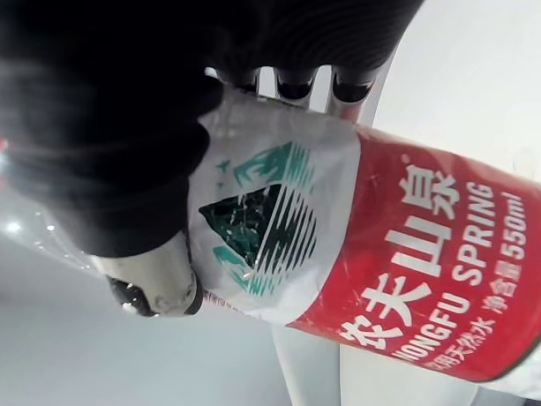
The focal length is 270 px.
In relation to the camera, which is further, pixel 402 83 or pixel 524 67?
pixel 402 83

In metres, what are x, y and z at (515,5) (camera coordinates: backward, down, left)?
(-0.284, -0.205, -0.255)

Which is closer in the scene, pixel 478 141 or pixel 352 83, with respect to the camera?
pixel 352 83

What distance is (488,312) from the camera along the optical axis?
0.253ft

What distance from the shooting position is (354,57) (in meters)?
0.07

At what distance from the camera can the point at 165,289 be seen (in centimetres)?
7.6

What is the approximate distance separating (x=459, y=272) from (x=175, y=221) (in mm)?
78

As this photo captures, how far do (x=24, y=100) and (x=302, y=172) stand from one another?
2.43 inches

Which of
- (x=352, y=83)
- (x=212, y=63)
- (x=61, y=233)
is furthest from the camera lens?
(x=352, y=83)

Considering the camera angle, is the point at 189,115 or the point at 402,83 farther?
the point at 402,83

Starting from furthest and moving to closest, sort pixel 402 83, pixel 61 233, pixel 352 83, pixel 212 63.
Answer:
pixel 402 83
pixel 352 83
pixel 61 233
pixel 212 63

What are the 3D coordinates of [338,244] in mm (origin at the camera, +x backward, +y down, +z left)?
(-79, 12, -20)

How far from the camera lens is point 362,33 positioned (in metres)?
0.06

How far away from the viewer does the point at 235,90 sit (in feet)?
0.26

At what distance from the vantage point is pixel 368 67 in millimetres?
83

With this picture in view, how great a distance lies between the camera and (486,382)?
9.3cm

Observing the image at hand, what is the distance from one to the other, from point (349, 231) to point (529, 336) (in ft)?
0.20

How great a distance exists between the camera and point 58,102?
3.8 centimetres

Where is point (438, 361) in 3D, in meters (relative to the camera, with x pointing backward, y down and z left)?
(-0.089, 0.052, -0.055)

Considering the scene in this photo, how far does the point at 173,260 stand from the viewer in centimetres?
7.2

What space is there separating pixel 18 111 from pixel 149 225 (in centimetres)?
3.1

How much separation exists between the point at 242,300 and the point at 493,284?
0.07m

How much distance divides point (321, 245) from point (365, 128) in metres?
0.04
